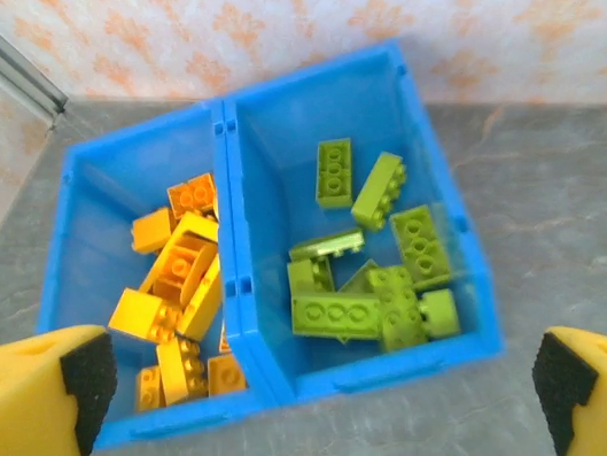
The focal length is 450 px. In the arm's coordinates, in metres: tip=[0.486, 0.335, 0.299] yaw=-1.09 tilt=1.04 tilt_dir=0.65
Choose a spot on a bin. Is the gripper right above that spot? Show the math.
Bin: pixel (372, 373)
Where the gripper would land: (427, 427)
Error right in the image ≈ -0.029 m
Error up in the image ≈ 0.030 m
Image right, in the arm's axes = (cos(yaw), sin(yaw)) = (cos(-1.09), sin(-1.09)) = (0.462, -0.887)
Image up, in the arm's axes = (-sin(yaw), cos(yaw)) = (0.887, 0.462)
Move = error right × image right + error up × image up = -0.029 × (0.462, -0.887) + 0.030 × (0.887, 0.462) = (0.013, 0.040) m
Goal = tip + move = (0.486, 0.335) + (0.013, 0.040) = (0.499, 0.375) m
Length of the move = √(0.013² + 0.040²) = 0.042 m
Lined up (within 0.02 m)? 0.042 ≥ 0.02, so no
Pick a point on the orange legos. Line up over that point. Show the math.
Orange legos: pixel (181, 275)
Where the gripper would land: (427, 427)
Error right in the image ≈ -0.192 m
Error up in the image ≈ 0.116 m
Image right, in the arm's axes = (cos(yaw), sin(yaw)) = (cos(-1.09), sin(-1.09)) = (0.462, -0.887)
Image up, in the arm's axes = (-sin(yaw), cos(yaw)) = (0.887, 0.462)
Move = error right × image right + error up × image up = -0.192 × (0.462, -0.887) + 0.116 × (0.887, 0.462) = (0.014, 0.224) m
Goal = tip + move = (0.486, 0.335) + (0.014, 0.224) = (0.500, 0.559) m
Length of the move = √(0.014² + 0.224²) = 0.224 m
Lined up before moving (within 0.02 m)? 0.224 ≥ 0.02, so no
